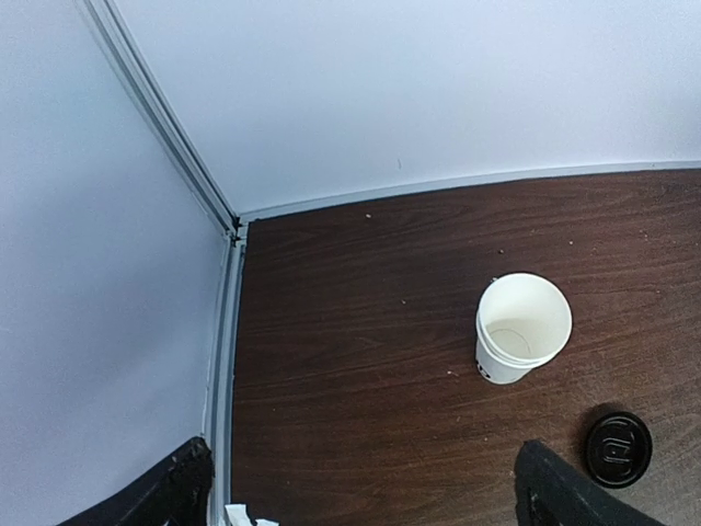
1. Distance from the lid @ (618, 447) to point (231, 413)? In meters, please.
about 0.472 meters
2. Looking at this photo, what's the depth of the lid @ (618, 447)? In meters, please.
about 0.316 meters
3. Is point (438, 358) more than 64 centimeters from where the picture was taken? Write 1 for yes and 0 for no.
0
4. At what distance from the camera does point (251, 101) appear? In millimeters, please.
about 453 millimeters
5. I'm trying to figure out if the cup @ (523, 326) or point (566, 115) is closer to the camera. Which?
the cup @ (523, 326)
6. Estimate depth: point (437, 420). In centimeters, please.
about 38.9 centimeters
